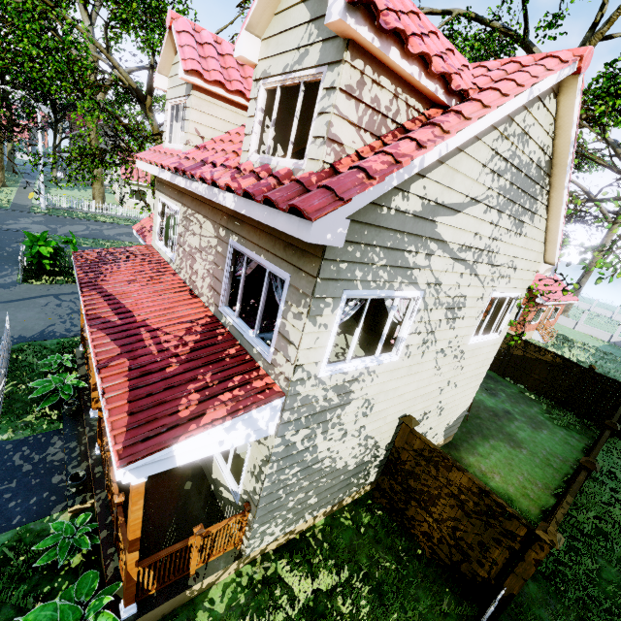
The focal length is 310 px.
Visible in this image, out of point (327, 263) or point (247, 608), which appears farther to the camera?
point (247, 608)

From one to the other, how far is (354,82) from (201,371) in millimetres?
4244

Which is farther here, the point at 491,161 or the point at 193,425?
the point at 491,161

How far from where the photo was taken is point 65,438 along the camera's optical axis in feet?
23.1

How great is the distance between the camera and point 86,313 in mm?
5844

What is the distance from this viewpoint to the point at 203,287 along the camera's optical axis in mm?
6629

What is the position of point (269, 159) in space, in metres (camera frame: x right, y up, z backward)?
(-0.60, 2.20, -4.53)

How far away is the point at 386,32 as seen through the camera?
3250 mm

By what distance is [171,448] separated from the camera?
3527 millimetres

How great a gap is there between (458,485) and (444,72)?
6933 millimetres

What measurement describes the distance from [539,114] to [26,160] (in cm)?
8208

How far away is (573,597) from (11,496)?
11697mm

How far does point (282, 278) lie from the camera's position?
439 cm

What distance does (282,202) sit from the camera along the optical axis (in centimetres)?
348

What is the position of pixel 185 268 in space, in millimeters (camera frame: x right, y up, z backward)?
(-2994, 1014, -7457)

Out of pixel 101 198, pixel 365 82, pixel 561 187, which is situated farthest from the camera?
pixel 101 198

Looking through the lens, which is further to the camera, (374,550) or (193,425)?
(374,550)

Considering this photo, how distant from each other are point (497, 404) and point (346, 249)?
13.8 meters

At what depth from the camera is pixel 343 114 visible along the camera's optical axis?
3.57m

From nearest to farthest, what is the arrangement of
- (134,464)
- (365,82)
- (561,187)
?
(134,464)
(365,82)
(561,187)

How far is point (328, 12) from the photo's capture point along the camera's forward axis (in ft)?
10.2

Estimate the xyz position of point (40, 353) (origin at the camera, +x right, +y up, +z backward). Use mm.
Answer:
(-8520, -1361, -9789)

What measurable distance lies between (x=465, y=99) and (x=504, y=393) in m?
15.0
